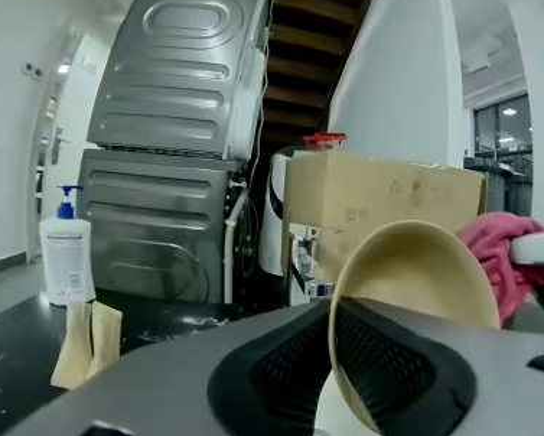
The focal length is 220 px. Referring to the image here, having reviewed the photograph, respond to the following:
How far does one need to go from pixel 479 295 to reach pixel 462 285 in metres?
0.01

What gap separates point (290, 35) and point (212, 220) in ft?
5.13

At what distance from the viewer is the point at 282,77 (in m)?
1.68

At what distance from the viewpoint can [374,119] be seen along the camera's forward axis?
121.1 cm

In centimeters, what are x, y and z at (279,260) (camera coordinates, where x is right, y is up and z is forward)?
(4.0, -26.7, 138.9)

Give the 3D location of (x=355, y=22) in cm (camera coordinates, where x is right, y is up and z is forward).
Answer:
(52.5, 145.0, 114.4)

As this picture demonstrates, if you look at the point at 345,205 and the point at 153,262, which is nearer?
the point at 345,205

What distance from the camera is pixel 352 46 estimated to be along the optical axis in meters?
1.34

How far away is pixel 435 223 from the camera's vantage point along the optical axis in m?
0.46

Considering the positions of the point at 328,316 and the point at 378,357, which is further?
the point at 328,316

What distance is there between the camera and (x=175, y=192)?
648 mm

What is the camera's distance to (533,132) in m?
0.64

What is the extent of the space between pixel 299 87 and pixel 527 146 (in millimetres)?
4283

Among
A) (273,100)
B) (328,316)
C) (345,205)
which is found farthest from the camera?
(273,100)

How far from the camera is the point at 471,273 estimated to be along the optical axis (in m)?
0.11

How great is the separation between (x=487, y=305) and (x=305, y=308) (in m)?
0.13

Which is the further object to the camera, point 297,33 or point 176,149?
point 297,33

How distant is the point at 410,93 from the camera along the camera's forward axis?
0.83 m

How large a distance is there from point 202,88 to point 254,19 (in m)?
0.32

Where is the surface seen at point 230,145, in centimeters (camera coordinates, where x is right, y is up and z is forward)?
(-13.7, 22.3, 67.5)

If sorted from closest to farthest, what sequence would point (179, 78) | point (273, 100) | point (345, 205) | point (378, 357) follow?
point (378, 357) → point (345, 205) → point (179, 78) → point (273, 100)

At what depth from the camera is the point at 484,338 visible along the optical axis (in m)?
0.04

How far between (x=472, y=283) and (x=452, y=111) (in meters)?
0.89
